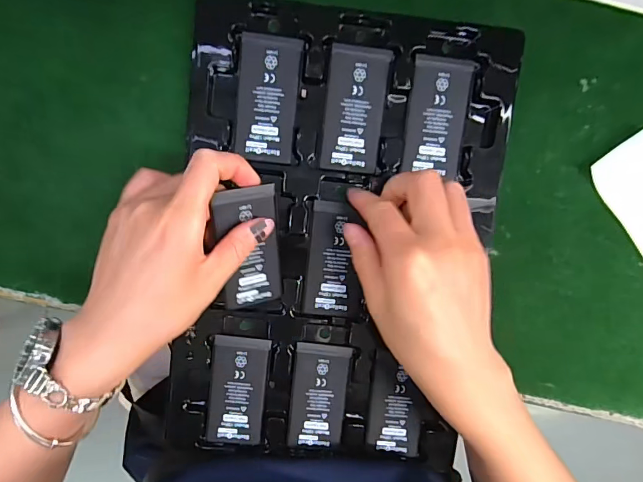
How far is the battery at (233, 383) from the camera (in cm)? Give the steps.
Edges: (242, 337), (230, 445)
Actual span ≈ 8.4 cm
Apparent span = √((242 - 230)² + (445 - 337)²) = 109 px
Focal length ≈ 430 px
Distance from the camera = focal length × actual span / apparent span = 430 × 8.4 / 109 = 33.1 cm
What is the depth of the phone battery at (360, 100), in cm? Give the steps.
Edges: (363, 46), (344, 171)
Actual span ≈ 9.1 cm
Apparent span = √((363 - 344)² + (171 - 46)²) = 126 px
Distance from the camera = focal length × actual span / apparent span = 430 × 9.1 / 126 = 31.1 cm
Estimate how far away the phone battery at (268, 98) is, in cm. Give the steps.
Edges: (274, 35), (261, 162)
Actual span ≈ 9.0 cm
Apparent span = √((274 - 261)² + (162 - 35)²) = 128 px
Distance from the camera = focal length × actual span / apparent span = 430 × 9.0 / 128 = 30.2 cm
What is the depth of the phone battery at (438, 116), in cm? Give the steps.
Edges: (445, 58), (426, 170)
Actual span ≈ 8.2 cm
Apparent span = √((445 - 426)² + (170 - 58)²) = 114 px
Distance from the camera = focal length × actual span / apparent span = 430 × 8.2 / 114 = 30.9 cm
